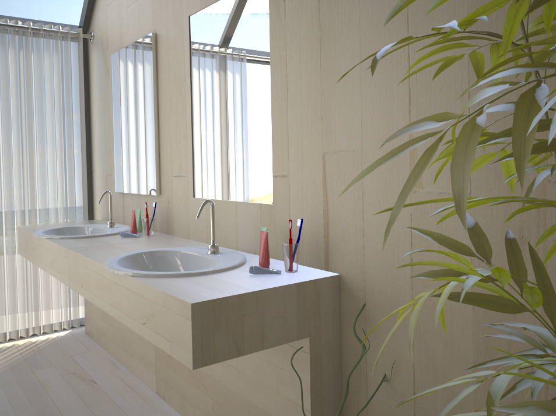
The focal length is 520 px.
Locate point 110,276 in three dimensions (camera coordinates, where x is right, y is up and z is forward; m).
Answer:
(-0.60, -0.25, 1.88)

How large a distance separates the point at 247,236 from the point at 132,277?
551mm

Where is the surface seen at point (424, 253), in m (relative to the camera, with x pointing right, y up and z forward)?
(0.40, -0.12, 1.40)

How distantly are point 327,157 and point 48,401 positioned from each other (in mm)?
1910

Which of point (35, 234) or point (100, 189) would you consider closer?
point (35, 234)

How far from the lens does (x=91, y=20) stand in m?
3.57

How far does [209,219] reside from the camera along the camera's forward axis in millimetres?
2362

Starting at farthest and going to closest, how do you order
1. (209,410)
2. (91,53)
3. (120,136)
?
(91,53), (120,136), (209,410)

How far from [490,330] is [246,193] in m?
1.11

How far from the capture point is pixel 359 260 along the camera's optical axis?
161 cm

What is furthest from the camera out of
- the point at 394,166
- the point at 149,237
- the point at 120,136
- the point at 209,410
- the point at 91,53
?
the point at 91,53

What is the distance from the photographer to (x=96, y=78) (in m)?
3.54

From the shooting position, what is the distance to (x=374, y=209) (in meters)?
1.54

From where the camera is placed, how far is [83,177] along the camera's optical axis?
3.59 metres

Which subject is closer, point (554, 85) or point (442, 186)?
point (554, 85)

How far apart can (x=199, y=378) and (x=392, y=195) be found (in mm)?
1257

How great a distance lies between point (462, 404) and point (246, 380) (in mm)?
839

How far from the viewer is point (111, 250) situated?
2.26 metres

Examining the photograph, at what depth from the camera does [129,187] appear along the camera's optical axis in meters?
3.08

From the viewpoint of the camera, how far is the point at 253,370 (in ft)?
6.19

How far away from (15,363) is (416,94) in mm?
2835

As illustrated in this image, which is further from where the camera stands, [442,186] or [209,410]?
[209,410]

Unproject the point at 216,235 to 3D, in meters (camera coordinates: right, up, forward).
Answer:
(-0.28, -0.12, 2.32)
